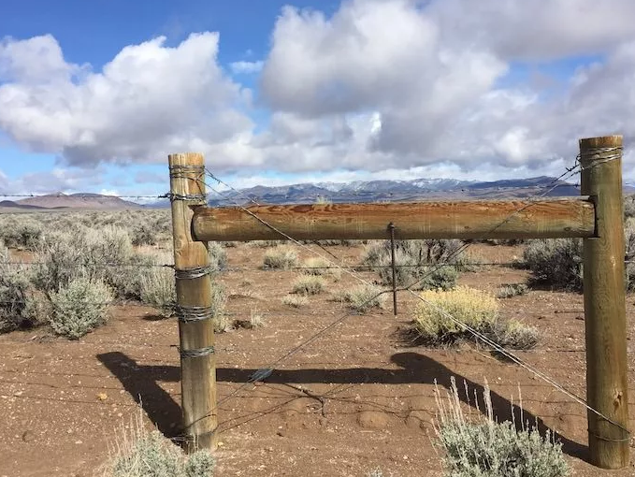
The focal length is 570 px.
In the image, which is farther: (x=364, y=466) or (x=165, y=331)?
(x=165, y=331)

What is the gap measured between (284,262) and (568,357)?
398 inches

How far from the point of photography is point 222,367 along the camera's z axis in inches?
248

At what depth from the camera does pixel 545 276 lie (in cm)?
1128

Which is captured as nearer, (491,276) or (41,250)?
(41,250)

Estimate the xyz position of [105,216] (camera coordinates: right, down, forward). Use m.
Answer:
(-12.92, -1.34, 34.81)

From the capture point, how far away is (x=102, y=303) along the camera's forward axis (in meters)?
7.98

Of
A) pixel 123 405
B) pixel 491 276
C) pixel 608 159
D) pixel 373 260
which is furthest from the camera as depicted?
pixel 373 260

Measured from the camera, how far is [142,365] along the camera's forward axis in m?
6.39

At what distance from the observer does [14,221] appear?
83.7ft

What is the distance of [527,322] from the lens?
7.72 meters

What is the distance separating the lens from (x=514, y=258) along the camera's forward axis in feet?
48.9

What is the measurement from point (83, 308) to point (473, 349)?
504 cm

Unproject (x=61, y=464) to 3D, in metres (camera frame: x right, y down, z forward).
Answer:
(-1.99, 1.75, 4.48)

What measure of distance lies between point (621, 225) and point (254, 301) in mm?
7316

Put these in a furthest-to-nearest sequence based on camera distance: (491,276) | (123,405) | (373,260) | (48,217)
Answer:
(48,217) → (373,260) → (491,276) → (123,405)

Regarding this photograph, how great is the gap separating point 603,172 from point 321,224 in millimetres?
2032

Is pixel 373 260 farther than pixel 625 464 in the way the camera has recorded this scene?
Yes

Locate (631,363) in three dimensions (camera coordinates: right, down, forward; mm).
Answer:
(3217, 1278, 5850)

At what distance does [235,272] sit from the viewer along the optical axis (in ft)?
46.3

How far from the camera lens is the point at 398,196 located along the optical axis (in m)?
6.38

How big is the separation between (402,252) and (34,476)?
10.7 metres

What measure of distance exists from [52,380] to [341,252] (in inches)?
470
